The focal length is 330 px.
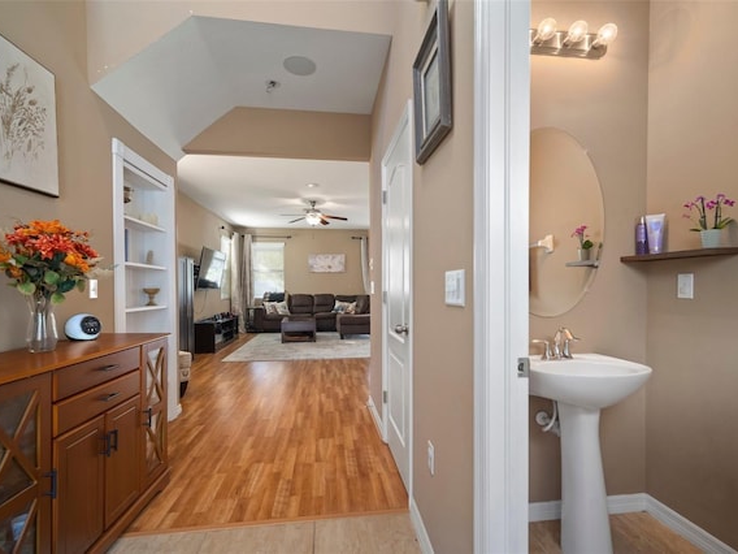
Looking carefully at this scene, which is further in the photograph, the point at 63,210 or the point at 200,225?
the point at 200,225

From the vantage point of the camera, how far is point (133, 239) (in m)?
2.91

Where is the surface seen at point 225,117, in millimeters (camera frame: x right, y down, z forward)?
(-1330, -1484, 3139)

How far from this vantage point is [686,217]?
1490 mm

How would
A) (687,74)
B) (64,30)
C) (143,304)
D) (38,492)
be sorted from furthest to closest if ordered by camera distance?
(143,304) > (64,30) > (687,74) > (38,492)

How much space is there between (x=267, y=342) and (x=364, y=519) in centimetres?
542

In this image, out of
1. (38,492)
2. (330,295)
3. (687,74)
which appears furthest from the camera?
(330,295)

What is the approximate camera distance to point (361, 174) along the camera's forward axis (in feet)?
15.7

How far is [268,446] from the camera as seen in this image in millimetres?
2435

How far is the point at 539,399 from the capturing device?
1.61 metres

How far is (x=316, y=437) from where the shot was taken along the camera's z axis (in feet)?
8.41

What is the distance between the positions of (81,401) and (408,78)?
2.07 meters

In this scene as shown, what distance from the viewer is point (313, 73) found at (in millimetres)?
2655

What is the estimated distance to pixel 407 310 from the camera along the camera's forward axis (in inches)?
71.4

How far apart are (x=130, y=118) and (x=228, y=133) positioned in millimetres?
863

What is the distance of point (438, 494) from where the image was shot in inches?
50.9

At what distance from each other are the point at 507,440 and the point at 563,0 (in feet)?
6.68

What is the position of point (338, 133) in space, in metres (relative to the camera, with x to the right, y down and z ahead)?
(-0.29, -1.41, 3.27)

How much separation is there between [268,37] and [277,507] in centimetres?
287

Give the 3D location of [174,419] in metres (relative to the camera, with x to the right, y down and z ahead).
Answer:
(-1.67, 1.23, 2.92)

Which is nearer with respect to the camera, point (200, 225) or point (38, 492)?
point (38, 492)

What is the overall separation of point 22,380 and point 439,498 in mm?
1499
